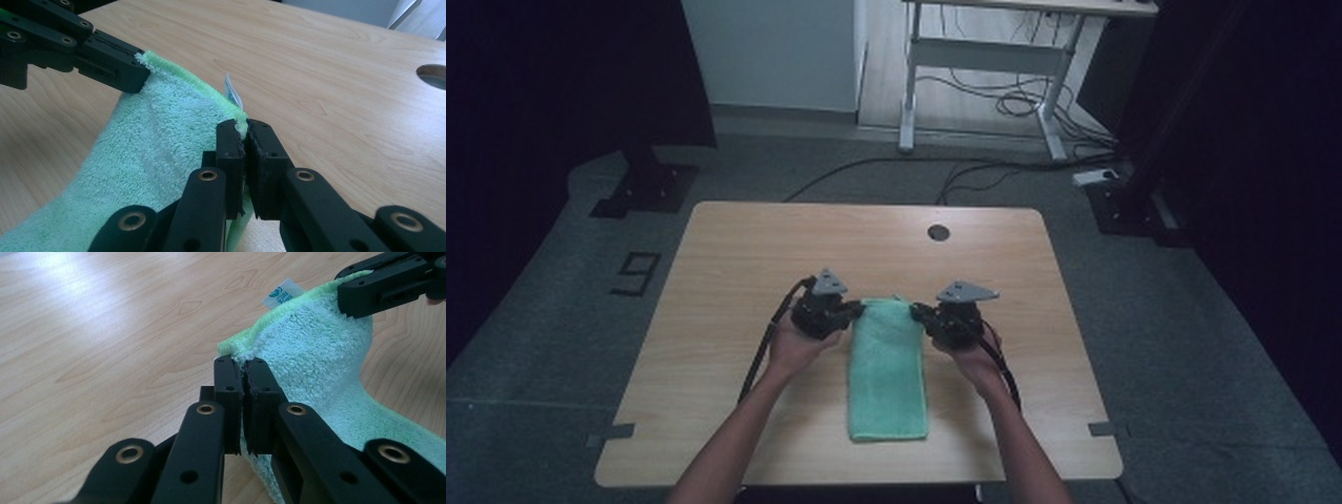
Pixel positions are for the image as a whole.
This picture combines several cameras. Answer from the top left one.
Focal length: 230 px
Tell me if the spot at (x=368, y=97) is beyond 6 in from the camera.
yes
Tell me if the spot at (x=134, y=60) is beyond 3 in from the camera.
yes
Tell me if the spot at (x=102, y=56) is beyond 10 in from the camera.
no
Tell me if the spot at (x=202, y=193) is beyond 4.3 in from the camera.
no
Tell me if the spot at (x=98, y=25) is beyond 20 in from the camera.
no
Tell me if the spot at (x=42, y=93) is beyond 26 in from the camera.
no
